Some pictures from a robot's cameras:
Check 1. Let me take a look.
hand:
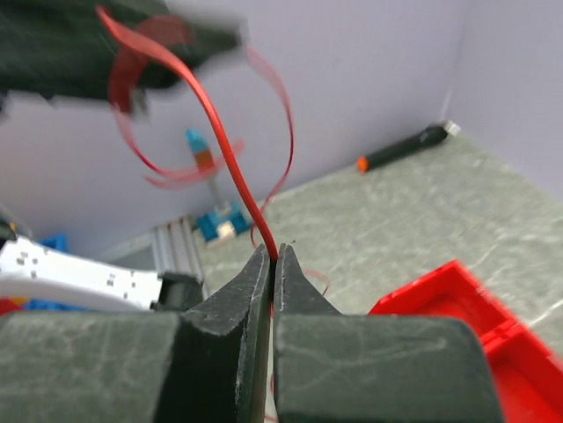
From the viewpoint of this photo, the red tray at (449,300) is 22 in away.
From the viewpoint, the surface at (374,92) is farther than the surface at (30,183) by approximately 6 in.
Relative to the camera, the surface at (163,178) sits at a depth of 28 in.
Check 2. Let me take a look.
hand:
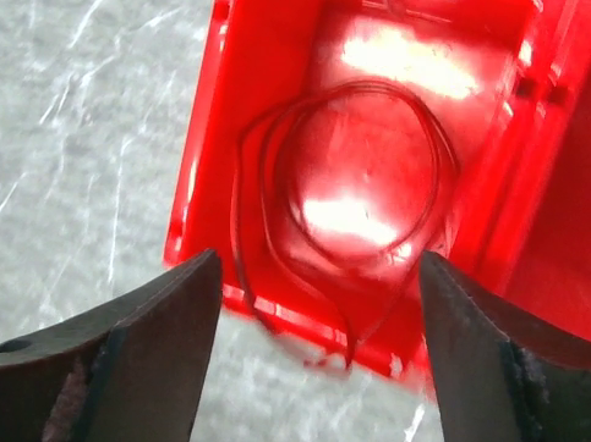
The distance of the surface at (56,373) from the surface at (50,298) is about 13 in.
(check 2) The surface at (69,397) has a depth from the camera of 3 in.
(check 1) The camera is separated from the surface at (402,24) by 28 in.
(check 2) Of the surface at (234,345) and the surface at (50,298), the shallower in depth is the surface at (234,345).
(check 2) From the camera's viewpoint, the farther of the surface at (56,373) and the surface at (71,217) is the surface at (71,217).
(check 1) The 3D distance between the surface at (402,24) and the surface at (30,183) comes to 31 in.
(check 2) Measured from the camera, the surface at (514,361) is 3 in away.
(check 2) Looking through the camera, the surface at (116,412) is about 3 in away.
